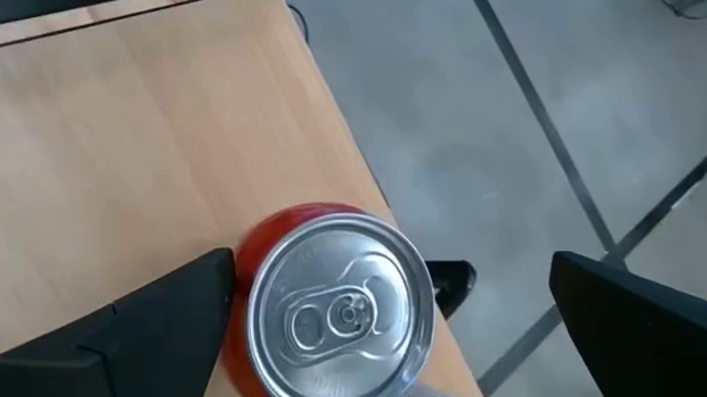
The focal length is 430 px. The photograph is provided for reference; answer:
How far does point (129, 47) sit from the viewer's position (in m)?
0.217

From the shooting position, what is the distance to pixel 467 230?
1.490 meters

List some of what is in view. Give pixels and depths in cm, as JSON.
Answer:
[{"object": "red canned beverage", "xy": [335, 319], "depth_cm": 11.1}]

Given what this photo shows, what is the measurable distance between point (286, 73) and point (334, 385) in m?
0.185

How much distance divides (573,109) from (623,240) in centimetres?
60.2

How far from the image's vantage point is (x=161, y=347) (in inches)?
2.93

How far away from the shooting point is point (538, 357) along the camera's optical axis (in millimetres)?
1536

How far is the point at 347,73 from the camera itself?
1.398 meters

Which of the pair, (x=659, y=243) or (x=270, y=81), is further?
(x=659, y=243)

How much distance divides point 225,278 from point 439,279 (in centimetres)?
34.7

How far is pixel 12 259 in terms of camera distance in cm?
18.6

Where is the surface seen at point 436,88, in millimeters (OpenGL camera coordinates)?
(297, 395, -1528)

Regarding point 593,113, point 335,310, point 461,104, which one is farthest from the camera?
point 593,113

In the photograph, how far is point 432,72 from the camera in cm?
153.4

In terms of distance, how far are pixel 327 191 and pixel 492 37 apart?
5.445 ft

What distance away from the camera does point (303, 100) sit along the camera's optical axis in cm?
24.9

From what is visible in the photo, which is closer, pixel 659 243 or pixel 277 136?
pixel 277 136

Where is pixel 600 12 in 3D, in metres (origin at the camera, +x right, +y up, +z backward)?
(1.157, 0.874, -1.968)
